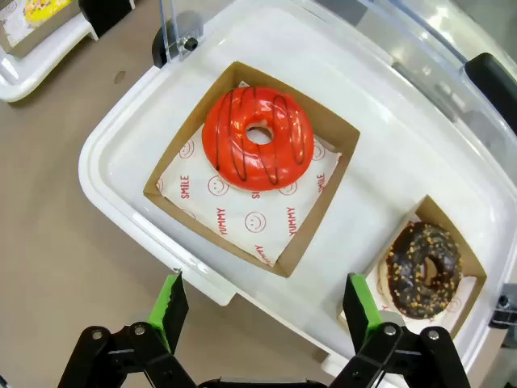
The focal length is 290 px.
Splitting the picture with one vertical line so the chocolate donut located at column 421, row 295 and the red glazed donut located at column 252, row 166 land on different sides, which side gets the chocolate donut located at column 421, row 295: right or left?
right
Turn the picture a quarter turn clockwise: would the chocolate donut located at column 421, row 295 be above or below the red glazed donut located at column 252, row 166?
below
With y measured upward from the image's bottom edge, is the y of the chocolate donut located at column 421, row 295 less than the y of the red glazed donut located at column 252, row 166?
yes
